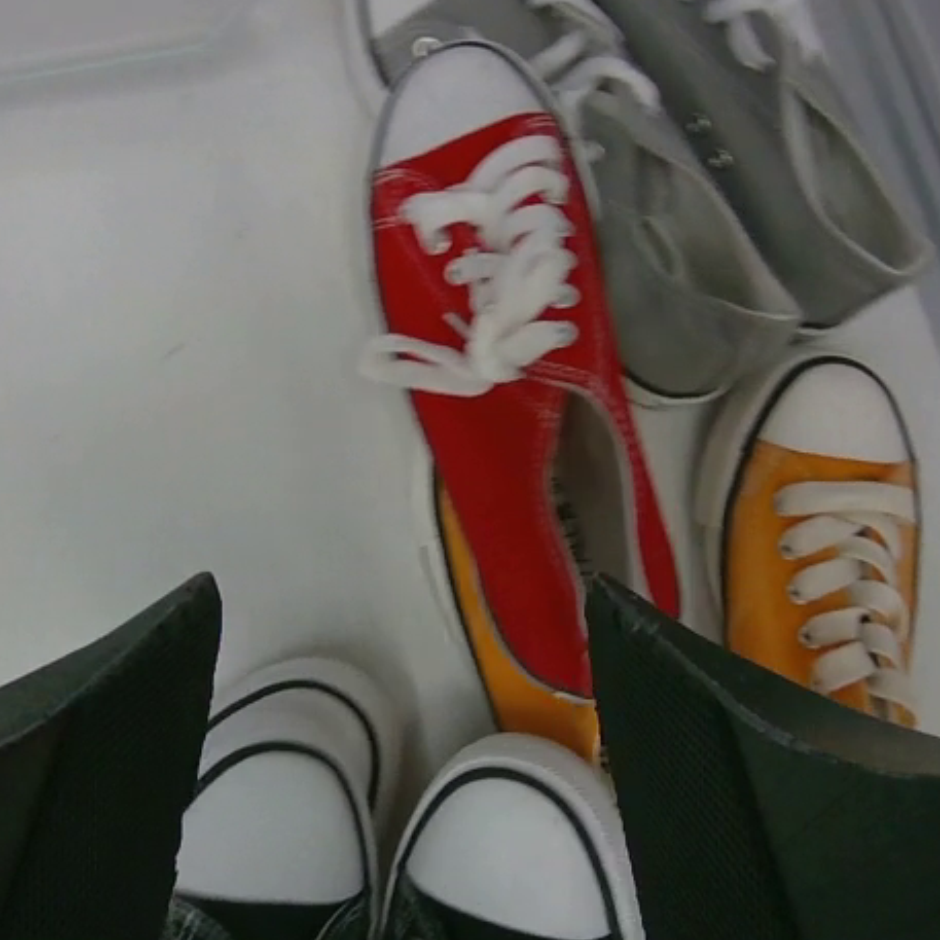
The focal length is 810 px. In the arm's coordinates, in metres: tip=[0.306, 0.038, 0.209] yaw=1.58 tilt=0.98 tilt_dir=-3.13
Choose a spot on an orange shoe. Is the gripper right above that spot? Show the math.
Orange shoe: pixel (807, 502)
Spot straight below the gripper: (400, 579)
Error right in the picture ≈ 0.154 m
Error up in the picture ≈ 0.029 m
Picture right, in the arm's axes = (cos(yaw), sin(yaw)) = (cos(1.58), sin(1.58)) = (-0.009, 1.000)
Picture up, in the arm's axes = (-sin(yaw), cos(yaw)) = (-1.000, -0.009)
Move = error right · picture right + error up · picture up = 0.154 · (-0.009, 1.000) + 0.029 · (-1.000, -0.009) = (-0.030, 0.154) m
Goal = tip + move = (0.306, 0.038) + (-0.030, 0.154) = (0.276, 0.192) m
Length of the move = √((-0.030)² + 0.154²) = 0.157 m
Lined up (within 0.02 m)? 0.157 ≥ 0.02, so no
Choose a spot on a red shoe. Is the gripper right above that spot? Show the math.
Red shoe: pixel (500, 344)
Spot straight below the gripper: (400, 579)
Error right in the picture ≈ 0.032 m
Error up in the picture ≈ 0.073 m
Picture right, in the arm's axes = (cos(yaw), sin(yaw)) = (cos(1.58), sin(1.58)) = (-0.009, 1.000)
Picture up, in the arm's axes = (-sin(yaw), cos(yaw)) = (-1.000, -0.009)
Move = error right · picture right + error up · picture up = 0.032 · (-0.009, 1.000) + 0.073 · (-1.000, -0.009) = (-0.073, 0.031) m
Goal = tip + move = (0.306, 0.038) + (-0.073, 0.031) = (0.233, 0.069) m
Length of the move = √((-0.073)² + 0.031²) = 0.079 m
Lined up (within 0.02 m)? 0.079 ≥ 0.02, so no
